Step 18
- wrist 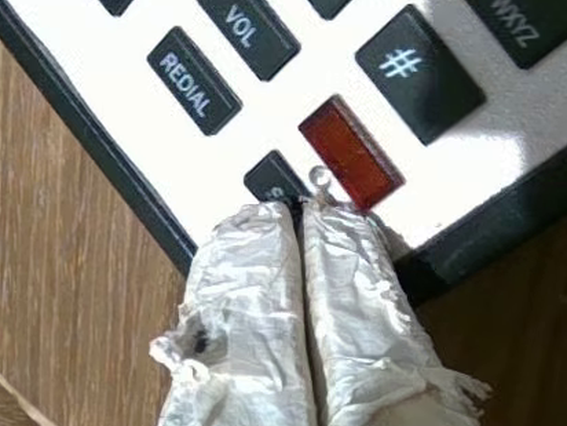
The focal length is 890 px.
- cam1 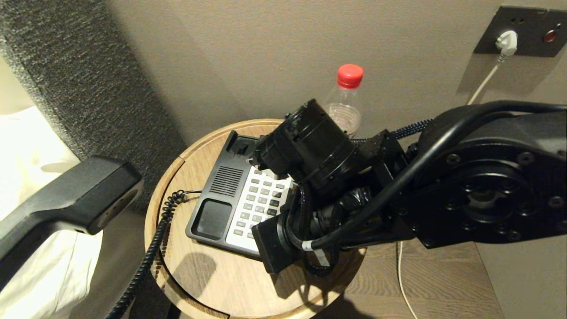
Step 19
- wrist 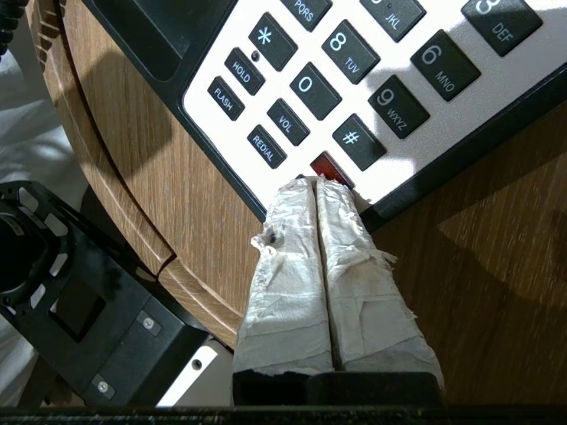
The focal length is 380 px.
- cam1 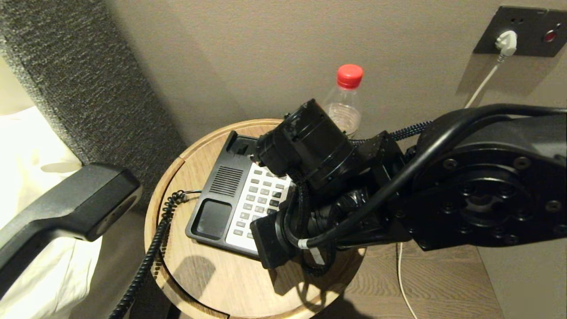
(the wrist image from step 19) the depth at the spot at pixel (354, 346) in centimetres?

7.3 centimeters

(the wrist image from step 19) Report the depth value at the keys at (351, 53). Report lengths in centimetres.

10.5 centimeters

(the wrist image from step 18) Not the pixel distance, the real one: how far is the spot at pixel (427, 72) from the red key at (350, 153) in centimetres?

1.5 centimeters

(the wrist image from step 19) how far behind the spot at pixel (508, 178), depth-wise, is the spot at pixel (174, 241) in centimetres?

7.5 centimeters

